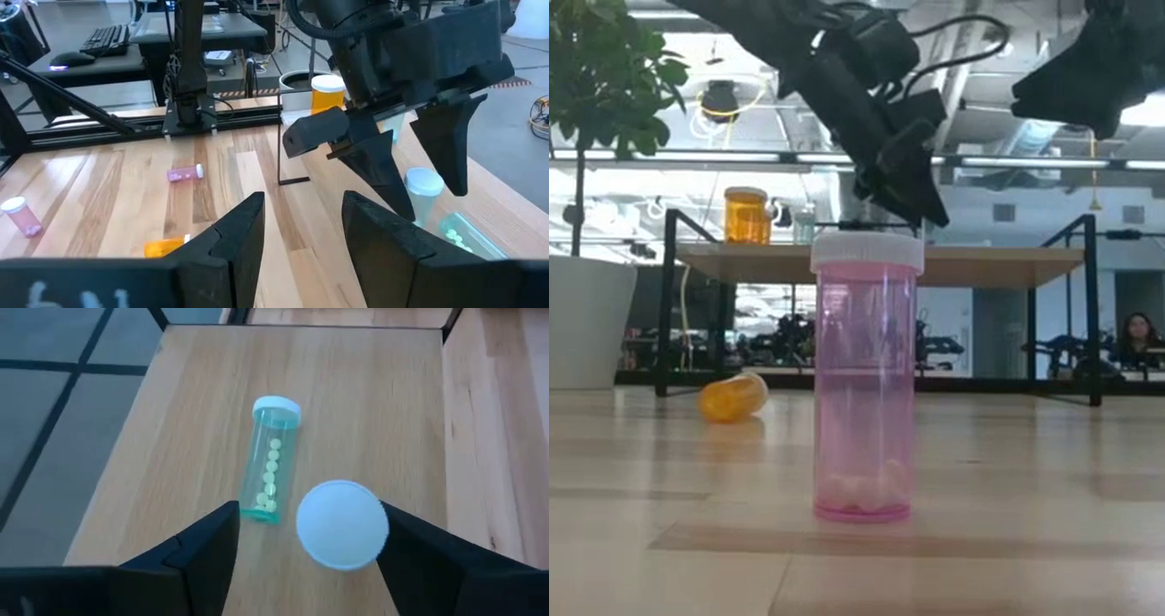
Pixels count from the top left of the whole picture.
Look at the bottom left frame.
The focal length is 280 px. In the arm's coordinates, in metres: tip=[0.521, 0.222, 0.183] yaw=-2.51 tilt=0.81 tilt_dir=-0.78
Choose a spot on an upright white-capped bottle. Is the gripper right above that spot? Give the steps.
Upright white-capped bottle: at (342, 525)
Going straight down, the gripper lands at: (303, 512)
Error right in the picture ≈ 0.013 m
Error up in the picture ≈ -0.011 m
Picture right, in the arm's axes = (cos(yaw), sin(yaw)) = (cos(-2.51), sin(-2.51)) = (-0.807, -0.590)
Picture up, in the arm's axes = (-sin(yaw), cos(yaw)) = (0.590, -0.807)
Move = error right × picture right + error up × picture up = 0.013 × (-0.807, -0.590) + (-0.011) × (0.590, -0.807) = (-0.017, 0.001) m
Goal = tip + move = (0.521, 0.222) + (-0.017, 0.001) = (0.504, 0.223) m
Distance to move = √((-0.017)² + 0.001²) = 0.017 m
Lined up (within 0.02 m)? 0.017 < 0.02, so yes
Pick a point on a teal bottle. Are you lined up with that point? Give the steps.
Teal bottle: at (270, 462)
Going straight down, the gripper lands at: (303, 512)
Error right in the picture ≈ -0.017 m
Error up in the picture ≈ 0.035 m
Picture right, in the arm's axes = (cos(yaw), sin(yaw)) = (cos(-2.51), sin(-2.51)) = (-0.807, -0.590)
Picture up, in the arm's axes = (-sin(yaw), cos(yaw)) = (0.590, -0.807)
Move = error right × picture right + error up × picture up = -0.017 × (-0.807, -0.590) + 0.035 × (0.590, -0.807) = (0.034, -0.018) m
Goal = tip + move = (0.521, 0.222) + (0.034, -0.018) = (0.555, 0.204) m
Distance to move = √(0.034² + (-0.018)²) = 0.038 m
Lined up (within 0.02 m)? 0.038 ≥ 0.02, so no
